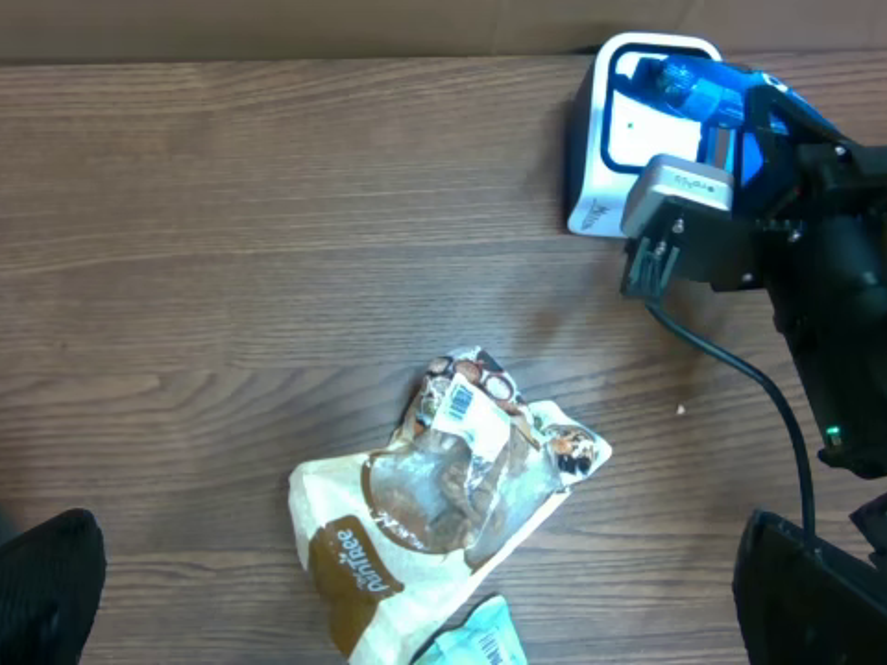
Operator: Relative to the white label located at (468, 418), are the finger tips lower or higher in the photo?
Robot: Lower
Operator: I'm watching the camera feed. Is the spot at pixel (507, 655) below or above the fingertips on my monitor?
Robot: Below
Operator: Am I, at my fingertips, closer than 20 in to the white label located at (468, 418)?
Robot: Yes
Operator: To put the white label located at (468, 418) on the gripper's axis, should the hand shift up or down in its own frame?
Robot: Down
